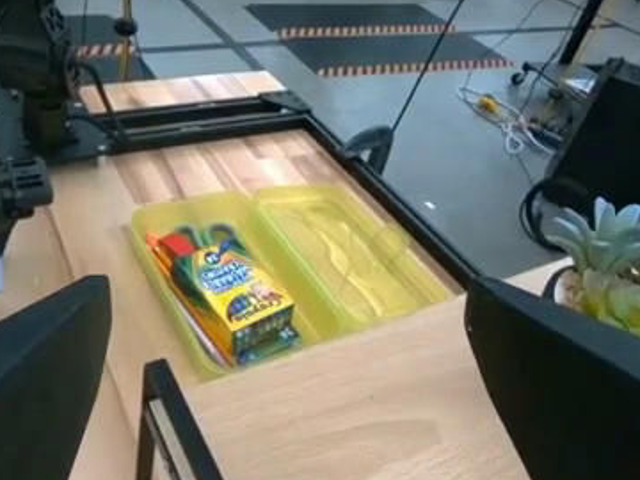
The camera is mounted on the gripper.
Compared with the fingertips, the green-and-yellow crayon box near (x=235, y=299) sits off to the side by 1.6 cm left.
Viewed through the wrist-mounted camera, the green-and-yellow crayon box near (x=235, y=299) is displaced vertically from the gripper's boresight by 21.2 cm down.
For the fingertips to be even with the green-and-yellow crayon box near (x=235, y=299), the arm must advance 35.9 cm.
